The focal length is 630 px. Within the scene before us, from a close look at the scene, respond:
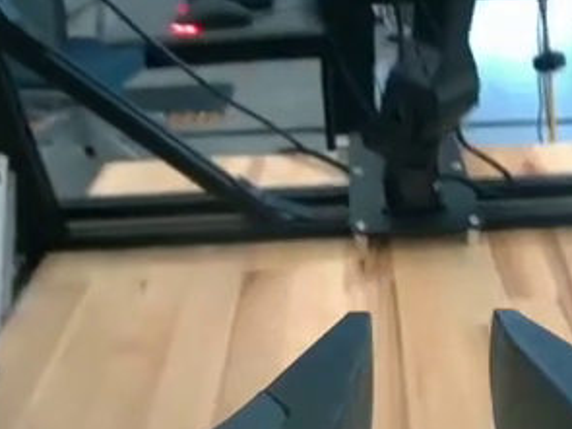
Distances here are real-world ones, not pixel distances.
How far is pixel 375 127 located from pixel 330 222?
10.2cm

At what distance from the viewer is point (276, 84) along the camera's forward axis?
10.687 feet

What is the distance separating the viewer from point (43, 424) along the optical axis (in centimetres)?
46.2

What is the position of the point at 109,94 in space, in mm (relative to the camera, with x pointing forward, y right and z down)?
(560, -146, -101)

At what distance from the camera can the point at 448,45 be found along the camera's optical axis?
19.81 inches

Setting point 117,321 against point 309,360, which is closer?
point 309,360

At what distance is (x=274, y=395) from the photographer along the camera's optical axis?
0.07m

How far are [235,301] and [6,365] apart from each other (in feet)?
0.59

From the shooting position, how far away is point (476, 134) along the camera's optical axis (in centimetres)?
262.3

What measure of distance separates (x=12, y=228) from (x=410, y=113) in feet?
1.20

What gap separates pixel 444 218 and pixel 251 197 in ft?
0.60

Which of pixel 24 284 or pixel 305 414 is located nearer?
pixel 305 414

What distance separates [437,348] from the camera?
473 mm

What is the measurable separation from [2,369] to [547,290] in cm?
44.2

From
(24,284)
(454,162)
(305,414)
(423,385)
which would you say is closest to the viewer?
(305,414)

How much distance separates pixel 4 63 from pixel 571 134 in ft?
8.12

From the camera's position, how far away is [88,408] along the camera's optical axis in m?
0.47

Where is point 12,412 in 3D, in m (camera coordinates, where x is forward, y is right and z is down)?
(0.475, -0.192, 0.142)

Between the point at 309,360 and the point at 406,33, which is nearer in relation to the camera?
the point at 309,360

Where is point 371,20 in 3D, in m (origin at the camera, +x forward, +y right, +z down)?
(1.011, 0.140, -0.312)

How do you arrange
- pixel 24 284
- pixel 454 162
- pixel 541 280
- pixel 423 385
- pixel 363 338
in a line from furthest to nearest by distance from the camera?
pixel 454 162 > pixel 24 284 > pixel 541 280 > pixel 423 385 > pixel 363 338

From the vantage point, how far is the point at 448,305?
0.51m

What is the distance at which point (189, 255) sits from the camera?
61.8 centimetres
